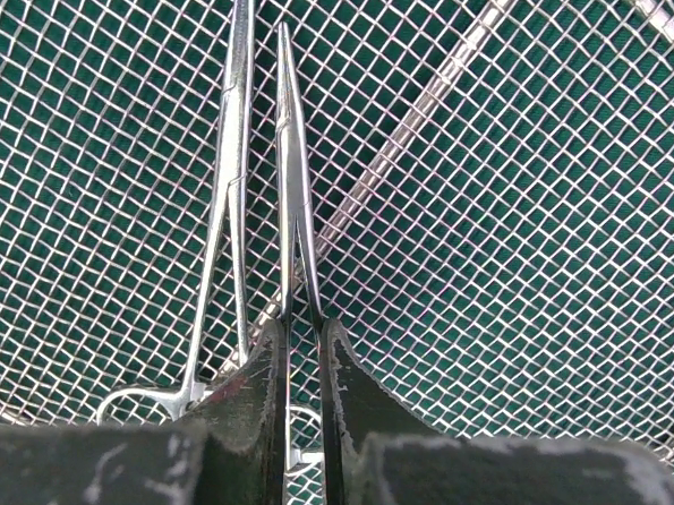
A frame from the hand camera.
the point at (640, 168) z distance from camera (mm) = 143
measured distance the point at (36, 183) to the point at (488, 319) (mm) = 141
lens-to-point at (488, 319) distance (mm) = 158
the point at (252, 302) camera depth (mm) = 152
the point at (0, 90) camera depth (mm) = 126
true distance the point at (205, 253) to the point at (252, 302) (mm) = 22
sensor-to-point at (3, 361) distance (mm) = 153
